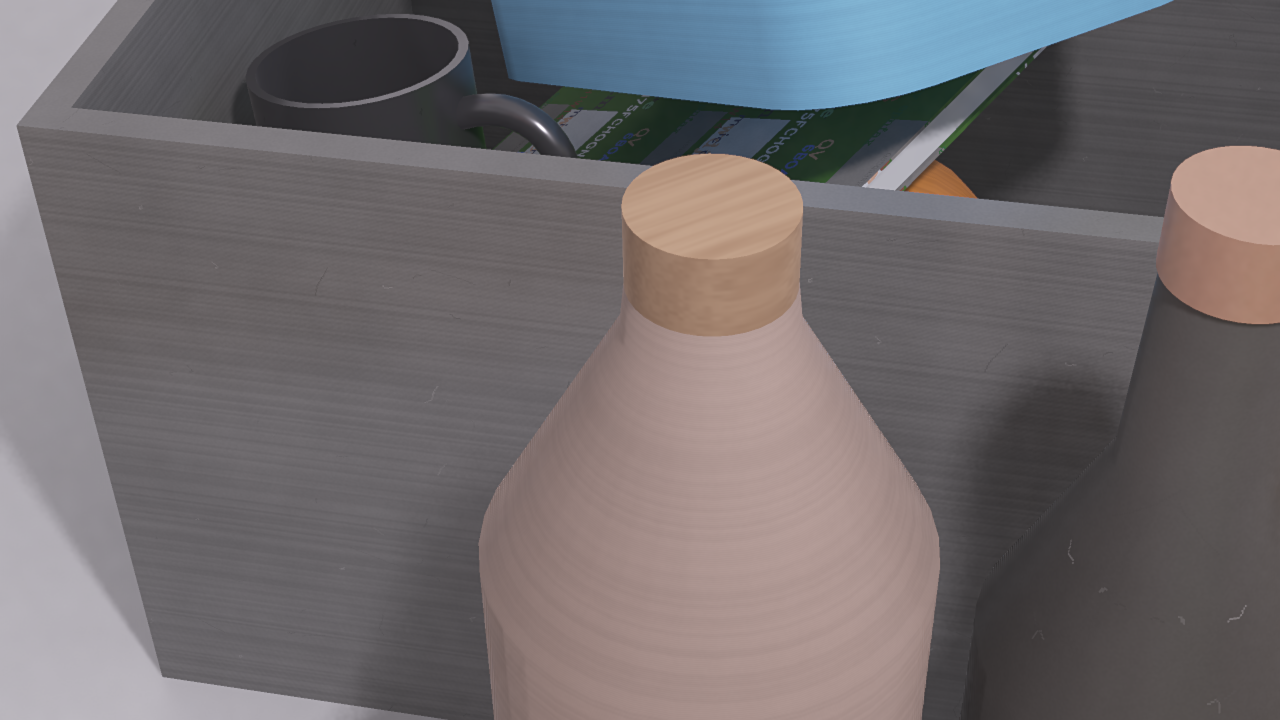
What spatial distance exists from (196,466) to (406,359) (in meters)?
0.088

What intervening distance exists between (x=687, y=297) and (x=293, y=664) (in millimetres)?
357

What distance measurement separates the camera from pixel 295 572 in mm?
599

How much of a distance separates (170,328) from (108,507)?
0.626ft

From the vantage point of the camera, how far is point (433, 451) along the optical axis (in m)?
0.553

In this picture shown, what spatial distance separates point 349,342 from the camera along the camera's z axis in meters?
0.532

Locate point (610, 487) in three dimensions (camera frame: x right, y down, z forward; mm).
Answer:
(-5, 22, 332)

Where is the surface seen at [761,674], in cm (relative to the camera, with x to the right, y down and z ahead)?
(2.1, 5.4, 33.3)

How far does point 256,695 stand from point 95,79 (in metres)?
0.222

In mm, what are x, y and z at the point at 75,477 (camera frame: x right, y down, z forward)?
(-212, 44, 723)

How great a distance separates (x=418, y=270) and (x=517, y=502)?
16.8 centimetres

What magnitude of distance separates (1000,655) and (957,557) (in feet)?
0.462

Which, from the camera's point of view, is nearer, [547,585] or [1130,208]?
[547,585]

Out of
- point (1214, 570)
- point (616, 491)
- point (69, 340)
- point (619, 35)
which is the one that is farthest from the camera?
point (69, 340)

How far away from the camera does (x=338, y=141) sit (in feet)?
1.633

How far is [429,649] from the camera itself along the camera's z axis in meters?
0.610

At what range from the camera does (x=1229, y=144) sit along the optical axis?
30.22 inches

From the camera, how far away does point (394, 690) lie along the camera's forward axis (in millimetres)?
627

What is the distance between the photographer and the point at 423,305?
1.700 ft

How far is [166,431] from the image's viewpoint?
57.0 cm

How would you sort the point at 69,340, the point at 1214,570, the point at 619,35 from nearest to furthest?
the point at 1214,570 → the point at 619,35 → the point at 69,340

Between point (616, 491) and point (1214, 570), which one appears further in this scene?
point (1214, 570)
